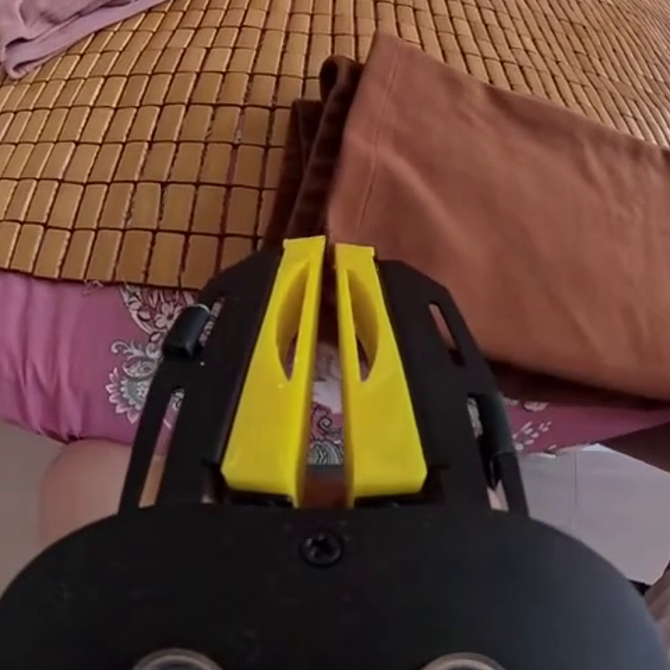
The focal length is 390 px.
Q: Is point 74,363 less than 50 cm out from the lens? Return a boolean.
A: True
Q: How far from the camera would you say point 288,43 is? Give it in cm. Round it.
A: 35 cm.
Q: Estimate how far from the lens point 593,55 is. Give it in cm. Round it.
A: 43 cm.
Q: What distance is point 367,14 from the camera at? Give it in cm. Round it.
A: 38 cm.
Q: Guess how far point 113,251 is from the lens. Give it in cm. Round it.
A: 28 cm.
Q: distance from camera to point 18,23? Give it in cm. Round it.
A: 28 cm.
